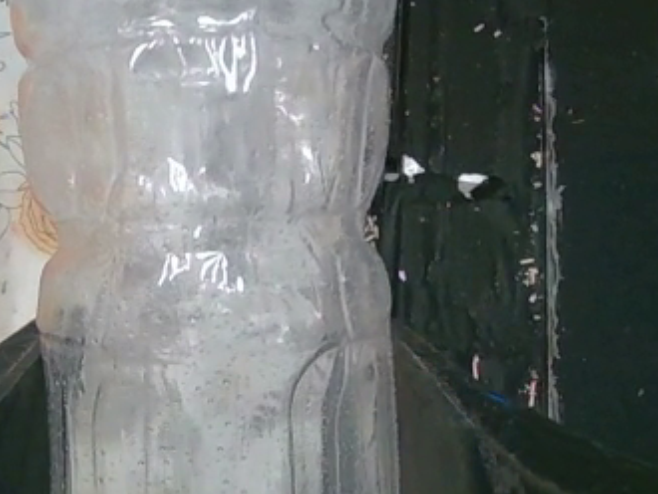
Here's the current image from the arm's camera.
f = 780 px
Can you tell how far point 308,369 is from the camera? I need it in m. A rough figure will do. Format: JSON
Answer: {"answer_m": 0.10}
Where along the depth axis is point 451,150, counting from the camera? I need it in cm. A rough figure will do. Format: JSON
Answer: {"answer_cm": 34}
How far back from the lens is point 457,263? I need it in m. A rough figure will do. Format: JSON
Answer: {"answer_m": 0.33}
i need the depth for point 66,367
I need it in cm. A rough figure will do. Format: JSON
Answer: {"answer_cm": 11}
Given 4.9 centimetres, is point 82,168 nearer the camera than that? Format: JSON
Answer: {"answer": false}
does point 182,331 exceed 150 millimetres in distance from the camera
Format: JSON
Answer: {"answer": false}
